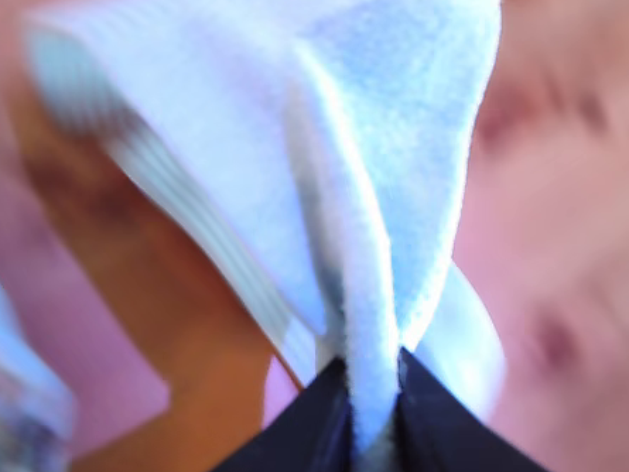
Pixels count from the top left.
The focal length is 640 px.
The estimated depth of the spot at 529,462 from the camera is 8.6 cm.
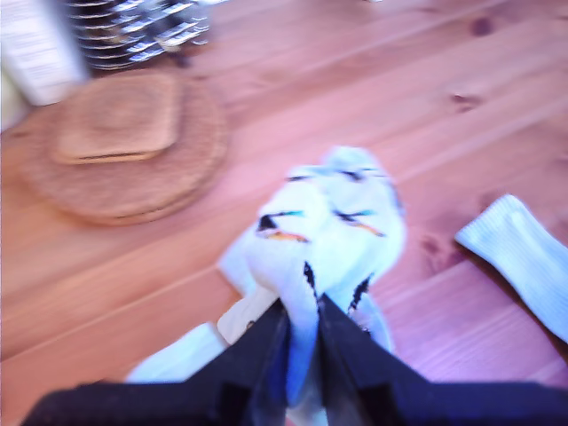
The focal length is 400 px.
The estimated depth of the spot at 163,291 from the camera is 24.5 cm.
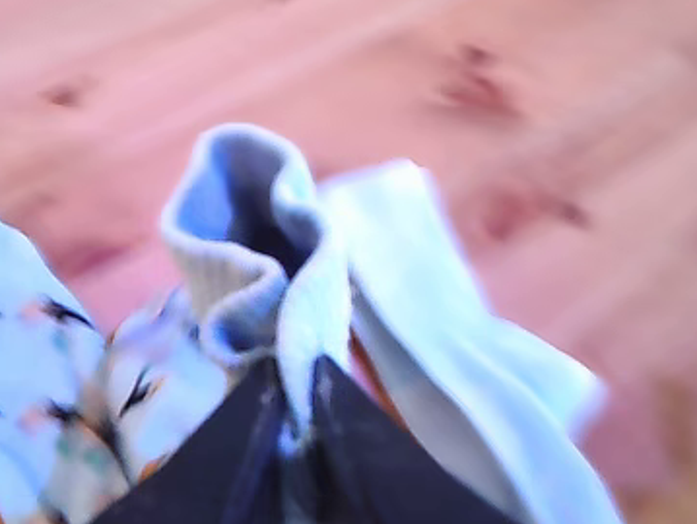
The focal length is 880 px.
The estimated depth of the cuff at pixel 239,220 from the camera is 16.3 cm.
